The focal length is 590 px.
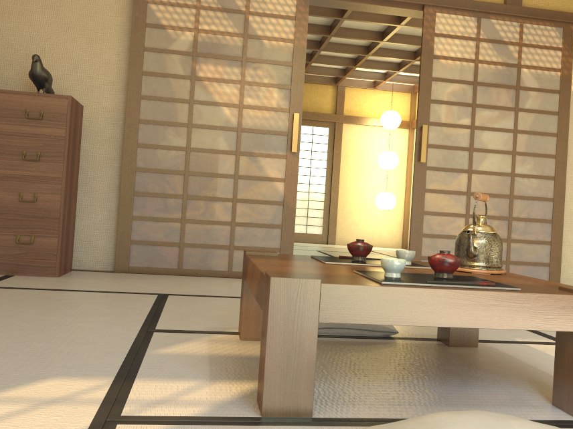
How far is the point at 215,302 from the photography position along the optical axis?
3.27m

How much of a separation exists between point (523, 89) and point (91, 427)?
4.49 metres

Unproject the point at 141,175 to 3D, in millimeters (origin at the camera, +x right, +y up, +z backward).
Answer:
(-1078, 292, -4432)

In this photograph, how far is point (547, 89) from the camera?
4872mm

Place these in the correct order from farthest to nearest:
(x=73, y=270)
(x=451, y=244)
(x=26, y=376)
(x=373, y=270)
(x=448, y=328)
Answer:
(x=451, y=244)
(x=73, y=270)
(x=448, y=328)
(x=373, y=270)
(x=26, y=376)

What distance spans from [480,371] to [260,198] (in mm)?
2703

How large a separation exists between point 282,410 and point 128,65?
3616mm

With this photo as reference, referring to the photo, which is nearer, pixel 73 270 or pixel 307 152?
pixel 73 270

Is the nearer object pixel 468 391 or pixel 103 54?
pixel 468 391

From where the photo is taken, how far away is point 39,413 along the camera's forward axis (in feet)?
4.69

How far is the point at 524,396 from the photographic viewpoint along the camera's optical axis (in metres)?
1.81

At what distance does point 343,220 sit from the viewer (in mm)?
10808

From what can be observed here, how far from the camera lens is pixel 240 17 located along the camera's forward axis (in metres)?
4.52

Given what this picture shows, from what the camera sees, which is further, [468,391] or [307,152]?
[307,152]

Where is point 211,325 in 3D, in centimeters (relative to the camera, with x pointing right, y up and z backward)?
(-33, -49, -261)

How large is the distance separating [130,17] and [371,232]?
7169mm

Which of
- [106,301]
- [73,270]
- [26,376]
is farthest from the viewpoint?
[73,270]

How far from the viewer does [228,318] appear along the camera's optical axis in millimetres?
2812

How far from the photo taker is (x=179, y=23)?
4457 millimetres

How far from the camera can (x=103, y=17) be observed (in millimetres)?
4478

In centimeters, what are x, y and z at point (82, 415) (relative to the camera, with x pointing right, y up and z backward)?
(-49, -48, -143)

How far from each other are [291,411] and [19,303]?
1871 mm

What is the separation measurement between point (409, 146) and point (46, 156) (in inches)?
316
